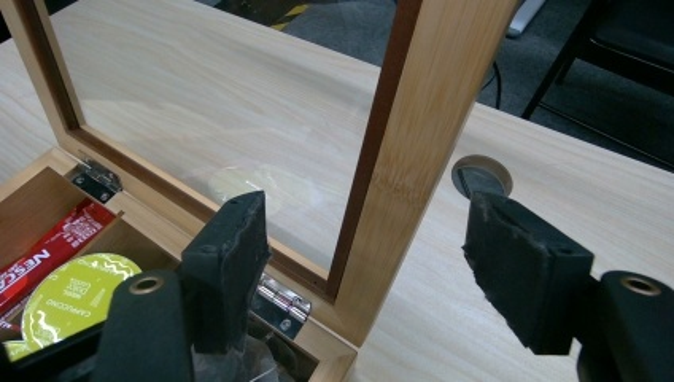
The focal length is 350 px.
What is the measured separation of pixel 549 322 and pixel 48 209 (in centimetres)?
27.9

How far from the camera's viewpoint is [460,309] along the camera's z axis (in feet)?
0.767

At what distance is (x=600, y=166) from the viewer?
0.963 ft

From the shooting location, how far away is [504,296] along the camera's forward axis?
8.2 cm

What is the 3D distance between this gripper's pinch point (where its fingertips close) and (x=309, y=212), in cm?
16.3

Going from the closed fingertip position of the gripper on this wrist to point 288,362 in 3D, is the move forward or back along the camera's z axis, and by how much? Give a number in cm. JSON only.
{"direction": "forward", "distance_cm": 6.5}

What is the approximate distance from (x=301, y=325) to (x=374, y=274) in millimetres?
57

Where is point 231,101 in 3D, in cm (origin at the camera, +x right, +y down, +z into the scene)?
(-10.5, -9.0, 34.5)

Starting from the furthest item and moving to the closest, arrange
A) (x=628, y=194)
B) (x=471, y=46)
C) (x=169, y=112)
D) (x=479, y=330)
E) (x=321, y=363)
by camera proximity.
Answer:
(x=169, y=112)
(x=628, y=194)
(x=479, y=330)
(x=321, y=363)
(x=471, y=46)

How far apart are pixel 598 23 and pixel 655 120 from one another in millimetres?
624

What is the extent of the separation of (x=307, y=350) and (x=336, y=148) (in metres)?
0.190

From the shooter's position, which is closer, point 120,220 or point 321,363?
point 321,363

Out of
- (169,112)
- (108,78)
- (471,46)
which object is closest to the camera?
(471,46)

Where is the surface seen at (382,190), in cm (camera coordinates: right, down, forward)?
(1.4, 0.0, 10.5)

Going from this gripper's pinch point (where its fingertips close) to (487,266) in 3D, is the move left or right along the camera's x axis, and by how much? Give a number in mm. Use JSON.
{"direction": "right", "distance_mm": 30}

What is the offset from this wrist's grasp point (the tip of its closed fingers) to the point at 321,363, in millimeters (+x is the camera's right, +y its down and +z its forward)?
(-15, 69, 39)

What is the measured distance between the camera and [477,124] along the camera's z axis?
322 mm

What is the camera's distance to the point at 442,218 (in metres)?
0.271

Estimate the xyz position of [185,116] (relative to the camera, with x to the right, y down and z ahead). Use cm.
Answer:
(-14.7, -7.2, 33.6)

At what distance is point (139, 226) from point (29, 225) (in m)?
0.093

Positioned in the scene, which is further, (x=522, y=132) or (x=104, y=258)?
(x=522, y=132)

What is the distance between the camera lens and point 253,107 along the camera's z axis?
0.339 meters

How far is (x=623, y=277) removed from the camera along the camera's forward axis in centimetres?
6.5

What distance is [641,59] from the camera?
712 mm

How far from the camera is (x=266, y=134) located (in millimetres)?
321

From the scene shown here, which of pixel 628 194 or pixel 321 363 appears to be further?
pixel 628 194
